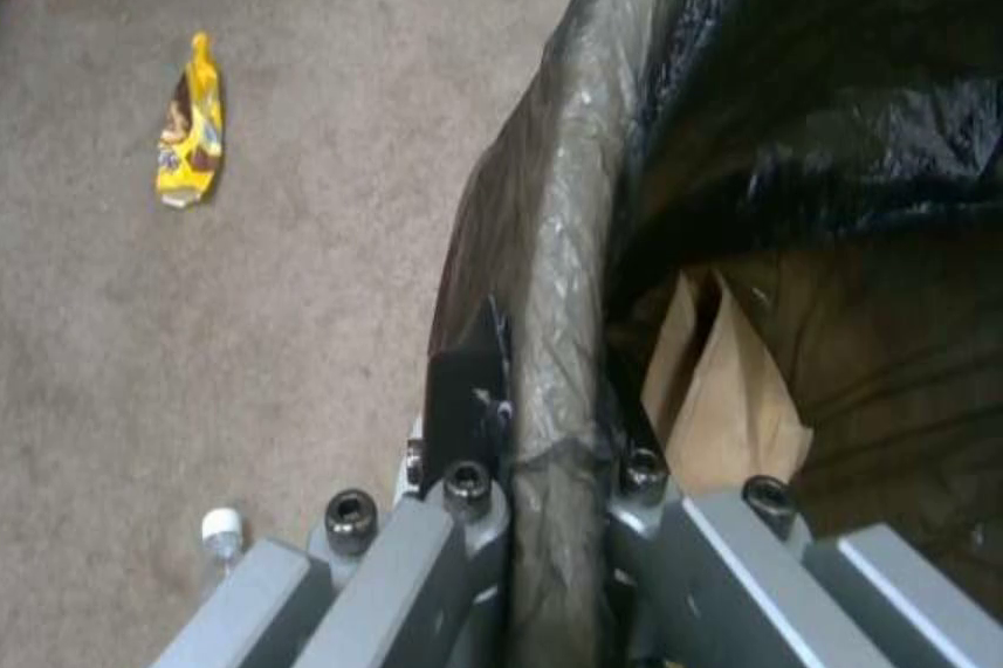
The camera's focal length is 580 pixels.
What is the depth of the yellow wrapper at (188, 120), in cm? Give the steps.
Real span ≈ 6.3 cm
Edge pixels: (167, 119), (221, 122)
Span in pixels = √((221 − 167)² + (122 − 119)²) = 54 px
Distance = focal length × real span / span in pixels = 580 × 6.3 / 54 = 67.7 cm
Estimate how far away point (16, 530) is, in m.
0.517
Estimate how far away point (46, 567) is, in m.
0.503
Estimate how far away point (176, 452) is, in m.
0.547
